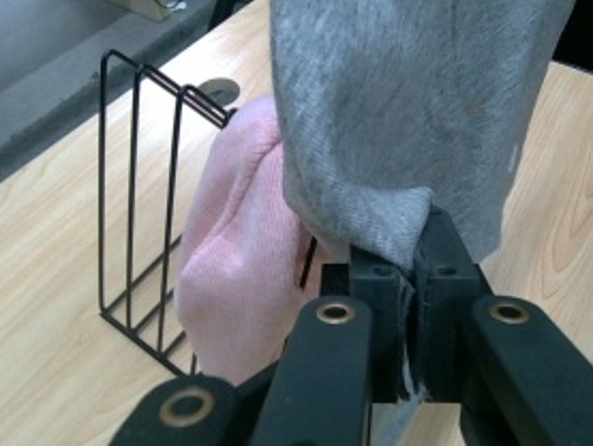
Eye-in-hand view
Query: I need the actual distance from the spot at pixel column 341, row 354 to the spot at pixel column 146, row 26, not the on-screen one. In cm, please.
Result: About 179 cm
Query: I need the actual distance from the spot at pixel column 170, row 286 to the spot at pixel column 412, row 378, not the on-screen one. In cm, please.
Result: About 31 cm
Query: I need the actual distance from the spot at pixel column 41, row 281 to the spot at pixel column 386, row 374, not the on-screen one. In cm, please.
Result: About 38 cm
